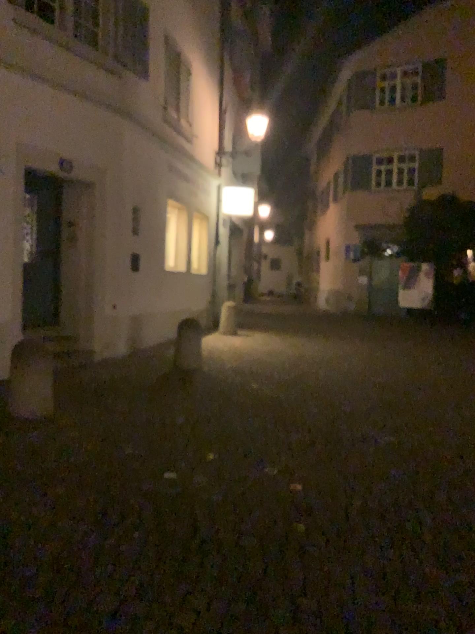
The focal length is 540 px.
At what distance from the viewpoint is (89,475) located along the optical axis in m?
3.60

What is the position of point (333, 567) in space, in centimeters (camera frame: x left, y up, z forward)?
(-49, -129, 270)

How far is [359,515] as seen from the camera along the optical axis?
3277 millimetres

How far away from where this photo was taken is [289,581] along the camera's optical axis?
2.54m

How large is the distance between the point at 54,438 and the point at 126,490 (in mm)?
1093

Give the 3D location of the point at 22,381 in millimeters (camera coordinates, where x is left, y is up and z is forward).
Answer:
(1894, -630, 4746)

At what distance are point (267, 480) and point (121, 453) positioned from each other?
1128 millimetres

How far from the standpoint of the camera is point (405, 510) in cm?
338

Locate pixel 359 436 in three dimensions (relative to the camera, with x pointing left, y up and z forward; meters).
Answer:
(-1.10, -1.13, 4.82)

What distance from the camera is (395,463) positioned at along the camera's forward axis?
4203 millimetres

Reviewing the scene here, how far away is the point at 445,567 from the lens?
109 inches

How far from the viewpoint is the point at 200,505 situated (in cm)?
328

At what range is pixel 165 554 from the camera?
8.95 ft

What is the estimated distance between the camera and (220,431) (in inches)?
185
